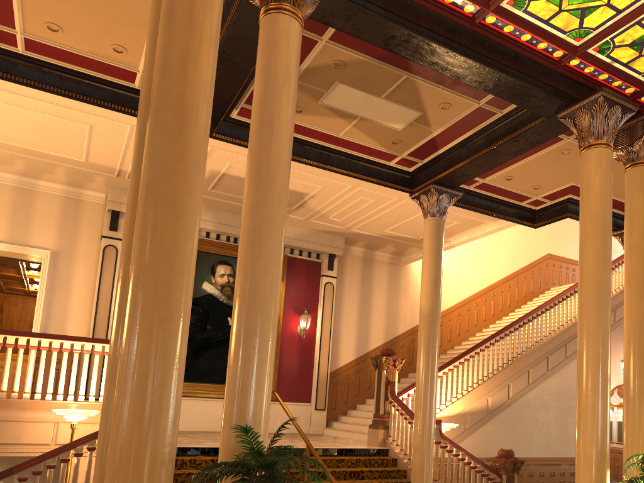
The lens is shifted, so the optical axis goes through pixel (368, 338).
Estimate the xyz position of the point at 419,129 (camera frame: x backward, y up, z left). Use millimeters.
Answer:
(-7844, 2999, -734)

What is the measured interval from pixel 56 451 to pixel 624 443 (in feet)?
21.6

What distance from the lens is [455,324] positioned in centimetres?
1564

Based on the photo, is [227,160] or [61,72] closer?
[61,72]

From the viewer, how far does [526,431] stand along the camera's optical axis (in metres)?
11.6

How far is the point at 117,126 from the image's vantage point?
27.6 ft

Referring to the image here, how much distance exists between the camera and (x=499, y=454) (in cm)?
955

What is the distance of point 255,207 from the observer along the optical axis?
13.8ft

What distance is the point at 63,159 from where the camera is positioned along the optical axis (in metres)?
9.73

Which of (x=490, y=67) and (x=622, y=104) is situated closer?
(x=490, y=67)

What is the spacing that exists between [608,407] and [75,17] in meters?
7.18

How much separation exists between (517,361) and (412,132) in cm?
560

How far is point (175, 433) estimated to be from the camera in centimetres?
302

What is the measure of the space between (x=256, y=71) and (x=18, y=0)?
3257 millimetres

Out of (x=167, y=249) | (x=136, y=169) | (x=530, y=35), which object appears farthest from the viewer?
(x=530, y=35)

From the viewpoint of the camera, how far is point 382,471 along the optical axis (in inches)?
346

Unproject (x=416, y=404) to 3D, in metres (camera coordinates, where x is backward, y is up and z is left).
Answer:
(-8.80, -1.06, -0.83)

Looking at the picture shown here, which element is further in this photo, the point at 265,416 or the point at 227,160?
the point at 227,160

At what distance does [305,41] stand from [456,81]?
188cm

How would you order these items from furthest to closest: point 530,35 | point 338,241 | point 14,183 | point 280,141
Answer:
1. point 338,241
2. point 14,183
3. point 530,35
4. point 280,141

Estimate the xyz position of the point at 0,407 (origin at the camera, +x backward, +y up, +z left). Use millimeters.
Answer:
(-7016, -884, 4660)

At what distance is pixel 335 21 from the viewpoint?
5276 millimetres

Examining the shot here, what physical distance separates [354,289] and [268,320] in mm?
10053
